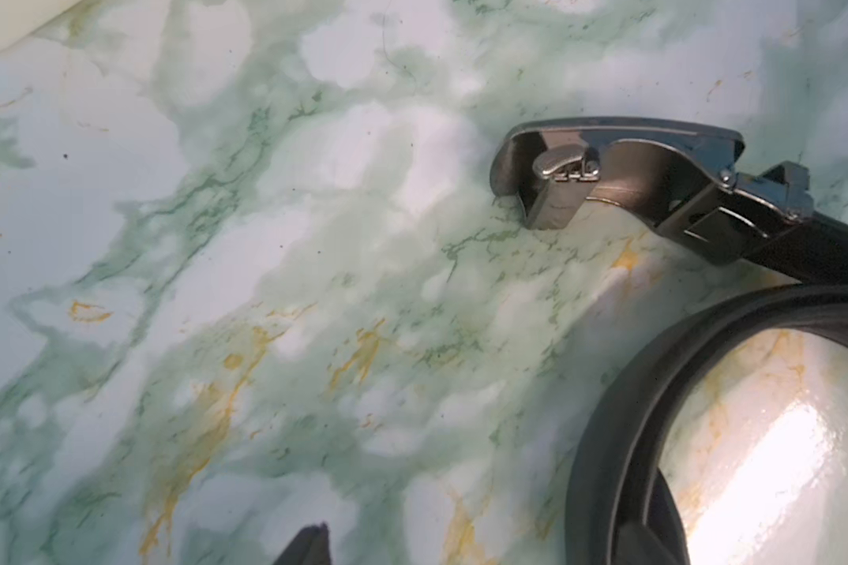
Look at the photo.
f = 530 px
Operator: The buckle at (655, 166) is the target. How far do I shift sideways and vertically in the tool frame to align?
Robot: Right 5.8cm; up 3.9cm.
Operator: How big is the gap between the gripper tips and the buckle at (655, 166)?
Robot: 11.4cm.
